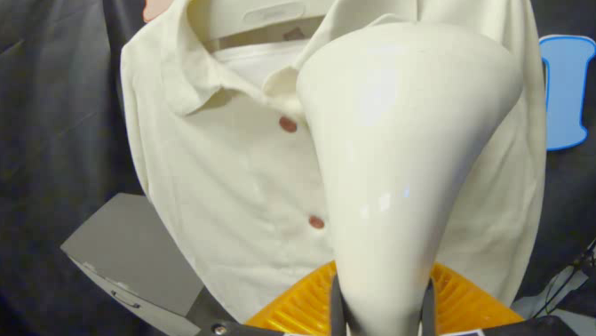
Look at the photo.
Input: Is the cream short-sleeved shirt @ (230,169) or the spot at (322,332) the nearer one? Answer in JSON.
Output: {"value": "spot at (322,332)"}
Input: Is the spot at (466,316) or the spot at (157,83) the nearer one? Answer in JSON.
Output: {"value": "spot at (466,316)"}
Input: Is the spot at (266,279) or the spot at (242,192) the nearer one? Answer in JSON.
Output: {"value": "spot at (242,192)"}
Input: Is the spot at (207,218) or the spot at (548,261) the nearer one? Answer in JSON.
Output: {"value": "spot at (207,218)"}
